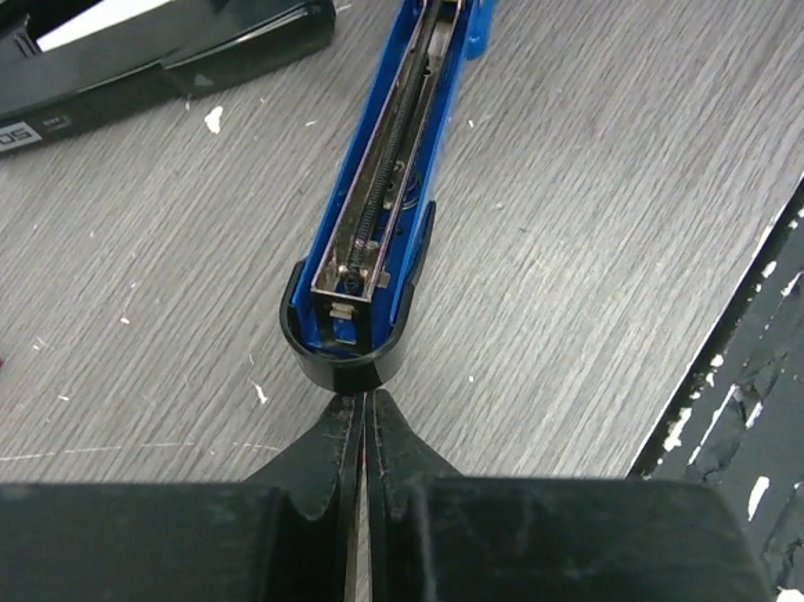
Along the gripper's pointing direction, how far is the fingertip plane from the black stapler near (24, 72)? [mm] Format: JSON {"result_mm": 104}
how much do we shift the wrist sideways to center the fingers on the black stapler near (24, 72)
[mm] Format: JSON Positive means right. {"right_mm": -117}
